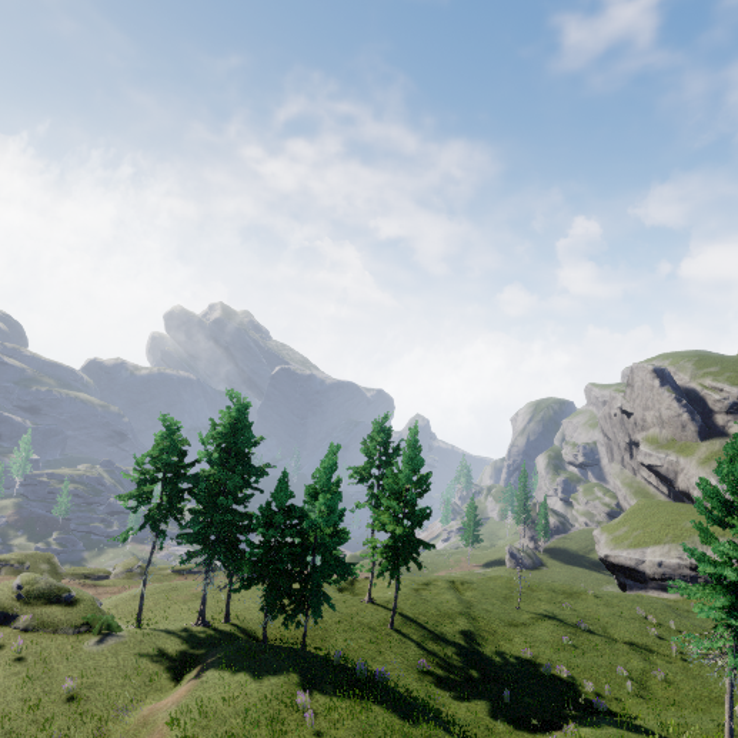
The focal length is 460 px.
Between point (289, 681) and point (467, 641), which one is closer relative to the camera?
point (289, 681)

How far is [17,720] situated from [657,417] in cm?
7907

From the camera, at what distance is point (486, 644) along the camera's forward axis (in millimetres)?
31374

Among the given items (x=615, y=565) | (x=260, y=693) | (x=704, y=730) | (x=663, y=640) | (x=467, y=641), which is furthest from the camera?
(x=615, y=565)

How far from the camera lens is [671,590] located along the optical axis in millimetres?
22775

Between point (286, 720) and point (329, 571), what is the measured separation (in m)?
7.32

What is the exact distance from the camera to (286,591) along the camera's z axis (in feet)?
79.7

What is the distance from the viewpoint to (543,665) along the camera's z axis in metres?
29.3

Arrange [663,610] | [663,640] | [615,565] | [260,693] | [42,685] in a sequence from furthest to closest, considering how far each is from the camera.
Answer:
1. [615,565]
2. [663,610]
3. [663,640]
4. [42,685]
5. [260,693]

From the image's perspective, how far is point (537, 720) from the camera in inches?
942

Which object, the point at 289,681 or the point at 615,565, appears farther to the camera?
the point at 615,565

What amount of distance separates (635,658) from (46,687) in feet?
111

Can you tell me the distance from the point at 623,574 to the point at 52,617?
54516mm

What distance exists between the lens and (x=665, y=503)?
60449 mm

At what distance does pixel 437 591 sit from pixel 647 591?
27576mm

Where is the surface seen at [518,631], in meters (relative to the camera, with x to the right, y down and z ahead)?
(10.63, 18.59, 33.56)

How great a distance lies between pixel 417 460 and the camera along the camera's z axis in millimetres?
30600

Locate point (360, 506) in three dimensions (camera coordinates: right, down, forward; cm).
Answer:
(-65, 1020, 3482)

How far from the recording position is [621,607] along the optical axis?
3923 cm

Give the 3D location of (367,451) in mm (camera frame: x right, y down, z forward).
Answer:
(-118, 6205, 34821)

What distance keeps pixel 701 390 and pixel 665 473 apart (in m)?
13.5

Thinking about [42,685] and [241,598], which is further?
[241,598]

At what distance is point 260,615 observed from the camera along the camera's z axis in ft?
100
